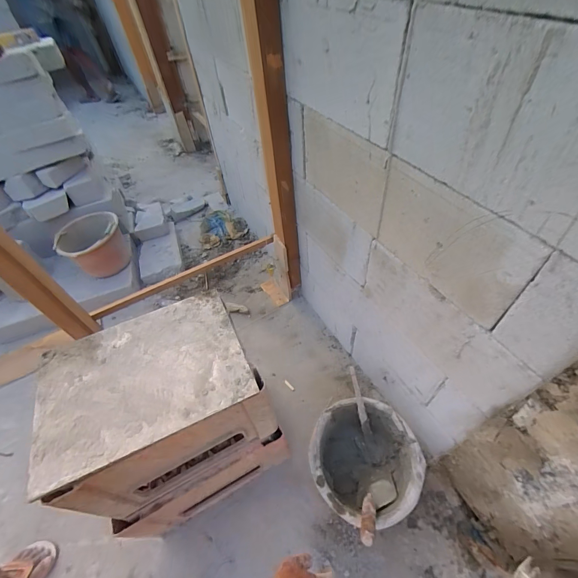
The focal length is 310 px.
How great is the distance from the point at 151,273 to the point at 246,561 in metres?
1.206

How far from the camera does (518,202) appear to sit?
40.0 cm

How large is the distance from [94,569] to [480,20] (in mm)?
1432

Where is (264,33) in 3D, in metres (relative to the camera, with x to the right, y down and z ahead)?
(-0.051, -0.527, 0.637)

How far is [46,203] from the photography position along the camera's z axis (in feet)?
4.785

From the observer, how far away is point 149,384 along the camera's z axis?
1.980 feet

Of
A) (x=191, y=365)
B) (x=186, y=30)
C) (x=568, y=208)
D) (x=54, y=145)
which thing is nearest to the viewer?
(x=568, y=208)

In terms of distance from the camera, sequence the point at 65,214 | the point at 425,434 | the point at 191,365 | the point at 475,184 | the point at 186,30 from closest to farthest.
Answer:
1. the point at 475,184
2. the point at 191,365
3. the point at 425,434
4. the point at 186,30
5. the point at 65,214

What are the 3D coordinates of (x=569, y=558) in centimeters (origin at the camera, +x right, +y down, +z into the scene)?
(52.7, 50.7, 58.2)

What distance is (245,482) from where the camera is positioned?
0.926 metres

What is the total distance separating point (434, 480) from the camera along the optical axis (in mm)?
928

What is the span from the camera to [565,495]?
1.705ft

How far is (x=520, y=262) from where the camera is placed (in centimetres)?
43.1

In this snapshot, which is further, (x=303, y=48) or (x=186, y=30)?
(x=186, y=30)

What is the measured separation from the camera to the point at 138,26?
213.5 centimetres

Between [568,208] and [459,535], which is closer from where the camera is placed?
[568,208]

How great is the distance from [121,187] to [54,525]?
6.410 feet

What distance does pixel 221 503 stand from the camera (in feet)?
3.066

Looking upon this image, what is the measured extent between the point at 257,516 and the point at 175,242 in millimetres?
1295

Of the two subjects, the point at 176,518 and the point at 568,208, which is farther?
the point at 176,518

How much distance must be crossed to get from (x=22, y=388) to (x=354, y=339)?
1366 millimetres

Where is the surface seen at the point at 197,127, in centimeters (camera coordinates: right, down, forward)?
(-66.1, -116.3, 223.3)

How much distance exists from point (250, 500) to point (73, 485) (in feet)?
1.906
